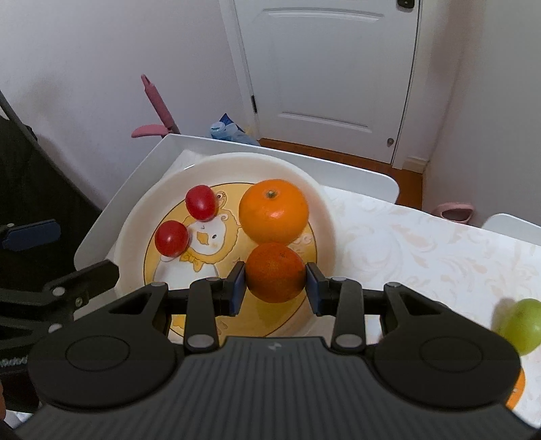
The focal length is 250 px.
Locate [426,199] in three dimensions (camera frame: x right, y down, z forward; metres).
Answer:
(0.706, -0.045, 1.009)

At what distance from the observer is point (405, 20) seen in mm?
627

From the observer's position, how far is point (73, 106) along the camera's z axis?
47.4 centimetres

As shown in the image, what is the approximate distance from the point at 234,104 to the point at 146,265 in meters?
1.160

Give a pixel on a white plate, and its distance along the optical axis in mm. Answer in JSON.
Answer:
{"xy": [324, 217], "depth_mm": 203}

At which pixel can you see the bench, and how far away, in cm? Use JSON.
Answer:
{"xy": [422, 244], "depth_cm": 20.2}

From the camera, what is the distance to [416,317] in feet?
0.205

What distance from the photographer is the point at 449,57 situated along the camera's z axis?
0.649 m

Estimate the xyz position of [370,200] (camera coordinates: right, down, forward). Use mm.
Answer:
(94, -9, 232)

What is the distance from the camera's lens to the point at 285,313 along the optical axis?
18.1 cm

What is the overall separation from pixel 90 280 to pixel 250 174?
18.0cm

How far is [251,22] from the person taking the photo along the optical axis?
870mm

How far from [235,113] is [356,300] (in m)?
1.297

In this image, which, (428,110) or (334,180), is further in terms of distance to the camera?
(428,110)

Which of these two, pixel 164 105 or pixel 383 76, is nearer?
pixel 164 105

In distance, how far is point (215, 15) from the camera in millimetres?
828

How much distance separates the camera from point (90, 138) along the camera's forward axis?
0.560 m

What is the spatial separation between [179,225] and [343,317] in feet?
0.590

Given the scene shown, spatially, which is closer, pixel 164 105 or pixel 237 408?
pixel 237 408

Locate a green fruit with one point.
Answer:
[523, 325]
